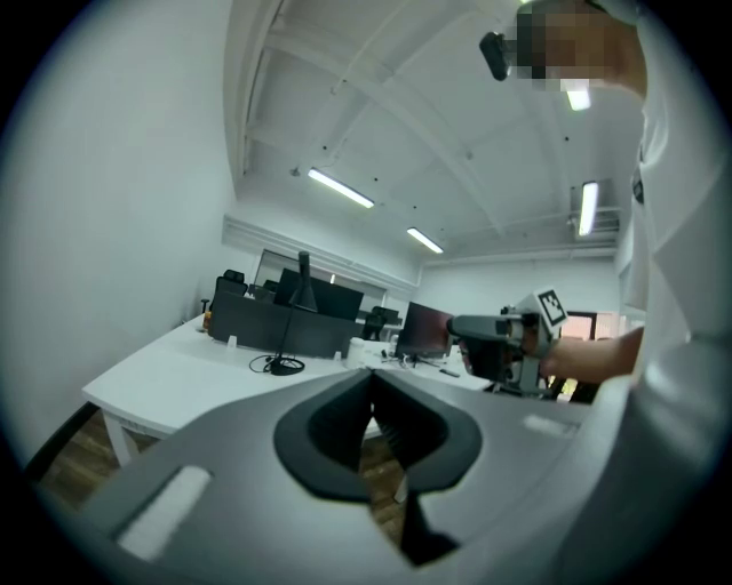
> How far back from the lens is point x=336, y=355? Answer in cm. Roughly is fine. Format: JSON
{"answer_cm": 101}
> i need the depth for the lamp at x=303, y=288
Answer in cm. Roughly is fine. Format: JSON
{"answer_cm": 73}
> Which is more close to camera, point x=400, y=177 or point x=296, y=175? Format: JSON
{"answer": "point x=296, y=175"}
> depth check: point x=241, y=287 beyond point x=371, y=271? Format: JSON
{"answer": false}
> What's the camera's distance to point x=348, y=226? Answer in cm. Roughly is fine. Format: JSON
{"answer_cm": 409}
